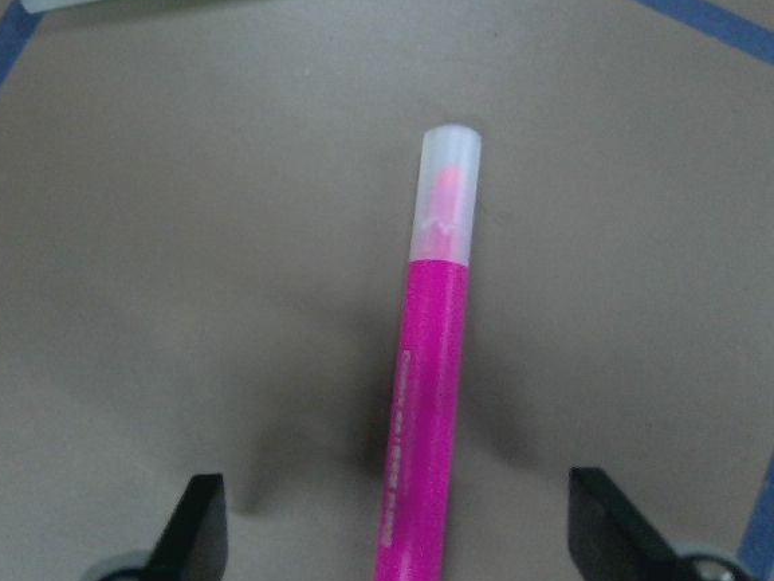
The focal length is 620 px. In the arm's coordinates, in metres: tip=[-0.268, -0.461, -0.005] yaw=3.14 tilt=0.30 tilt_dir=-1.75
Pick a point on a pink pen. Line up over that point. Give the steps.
Pink pen: at (417, 471)
Spot straight below the gripper: (393, 491)
Gap right in the image ≈ 0.005 m
Gap up in the image ≈ 0.007 m
Image right, in the arm's axes = (cos(yaw), sin(yaw)) = (cos(3.14), sin(3.14)) = (-1.000, 0.002)
Image up, in the arm's axes = (-sin(yaw), cos(yaw)) = (-0.002, -1.000)
Move = gap right × image right + gap up × image up = 0.005 × (-1.000, 0.002) + 0.007 × (-0.002, -1.000) = (-0.005, -0.007) m
New position = tip + move = (-0.268, -0.461) + (-0.005, -0.007) = (-0.273, -0.468) m
Length of the move = √((-0.005)² + (-0.007)²) = 0.009 m
Lined up before the move (within 0.02 m)? 0.009 < 0.02, so yes
